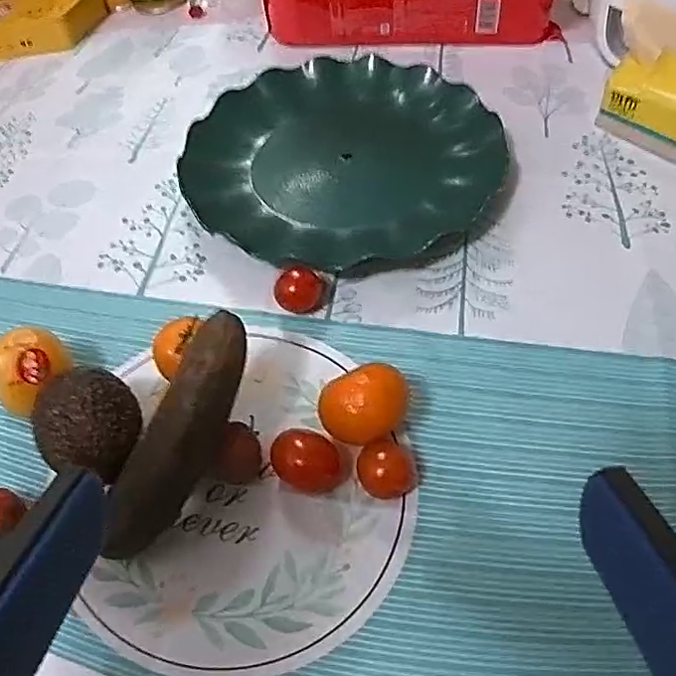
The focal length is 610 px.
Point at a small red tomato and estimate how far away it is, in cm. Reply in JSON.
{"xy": [304, 460], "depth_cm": 28.6}
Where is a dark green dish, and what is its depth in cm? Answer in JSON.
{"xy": [332, 164], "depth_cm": 44.5}
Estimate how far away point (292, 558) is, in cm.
27.9
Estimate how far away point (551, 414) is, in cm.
31.9
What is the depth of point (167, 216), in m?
0.434
